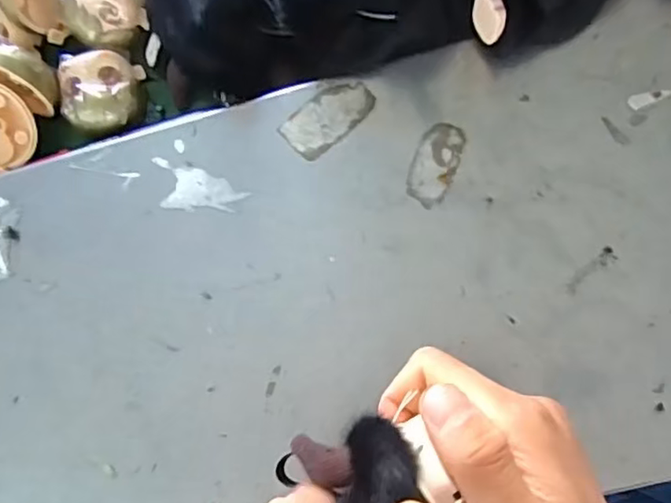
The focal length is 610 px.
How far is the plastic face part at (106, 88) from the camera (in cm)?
35.2
